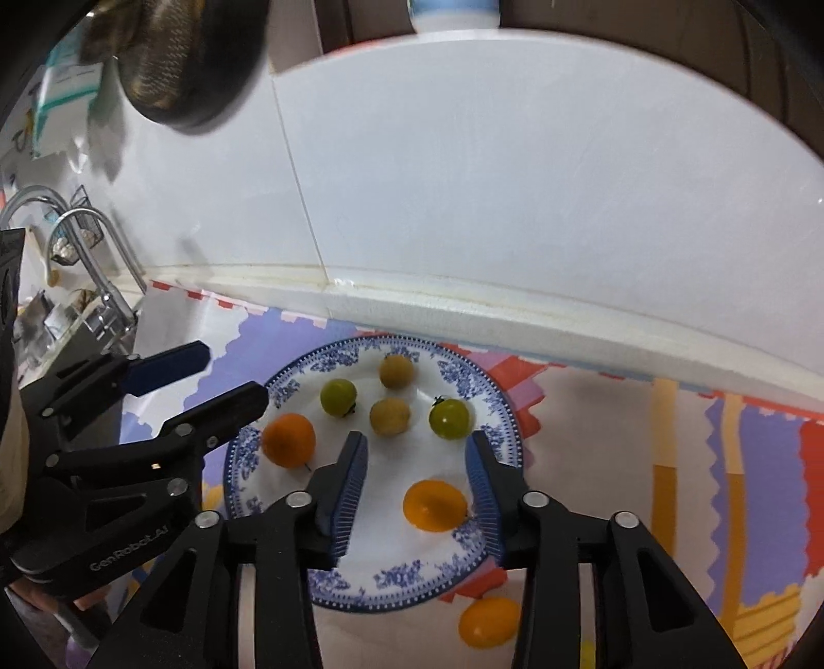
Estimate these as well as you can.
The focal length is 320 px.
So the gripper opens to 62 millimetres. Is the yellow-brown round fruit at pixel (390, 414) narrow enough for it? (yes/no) yes
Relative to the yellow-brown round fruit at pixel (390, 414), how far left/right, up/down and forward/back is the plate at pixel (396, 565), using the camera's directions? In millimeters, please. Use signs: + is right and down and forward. 6, 83, -57
